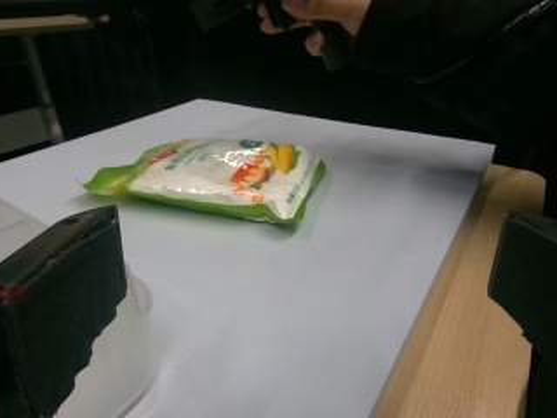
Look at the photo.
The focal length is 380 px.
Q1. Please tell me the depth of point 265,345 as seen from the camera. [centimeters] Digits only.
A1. 21.6

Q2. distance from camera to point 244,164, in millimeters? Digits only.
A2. 373

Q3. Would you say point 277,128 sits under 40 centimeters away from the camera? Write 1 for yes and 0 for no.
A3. 0

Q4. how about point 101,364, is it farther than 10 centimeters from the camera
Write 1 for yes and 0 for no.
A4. 1

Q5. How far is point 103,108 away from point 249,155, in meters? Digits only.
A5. 1.564

